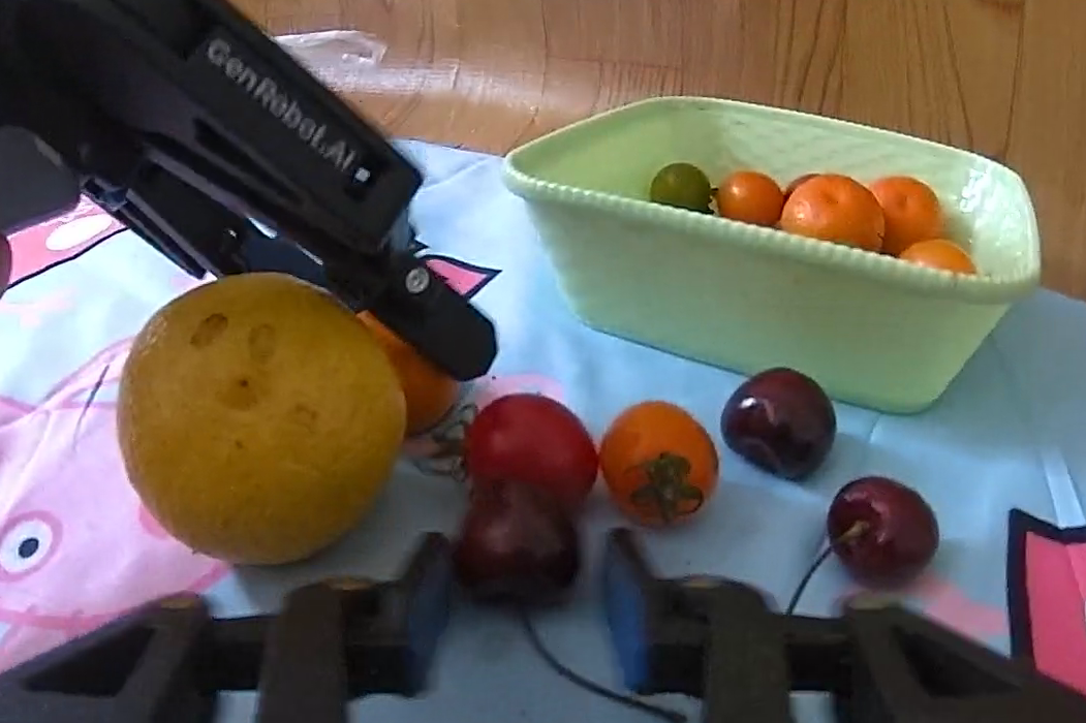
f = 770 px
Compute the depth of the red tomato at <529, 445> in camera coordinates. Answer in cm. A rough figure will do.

17 cm

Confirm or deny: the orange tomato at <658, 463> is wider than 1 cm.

yes

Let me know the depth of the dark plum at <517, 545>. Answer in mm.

151 mm

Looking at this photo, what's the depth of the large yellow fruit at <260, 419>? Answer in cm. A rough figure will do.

14 cm

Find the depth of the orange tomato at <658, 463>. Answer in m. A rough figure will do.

0.16 m

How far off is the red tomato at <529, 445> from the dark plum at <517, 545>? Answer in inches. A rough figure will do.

1 in

